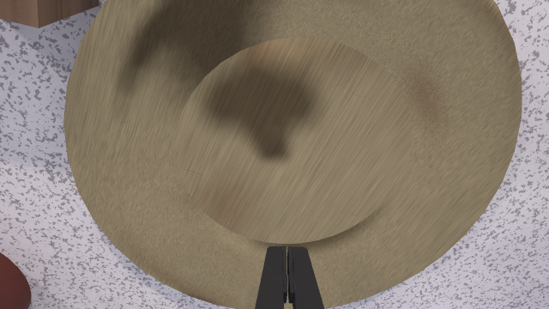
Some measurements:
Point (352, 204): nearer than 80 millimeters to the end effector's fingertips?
Yes
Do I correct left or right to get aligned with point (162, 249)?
left
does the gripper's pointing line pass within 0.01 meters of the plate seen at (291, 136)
No
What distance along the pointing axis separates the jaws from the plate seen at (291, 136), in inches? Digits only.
1.7
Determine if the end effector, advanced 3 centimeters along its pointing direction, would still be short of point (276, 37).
Yes
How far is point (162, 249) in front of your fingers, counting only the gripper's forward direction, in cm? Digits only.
2.3
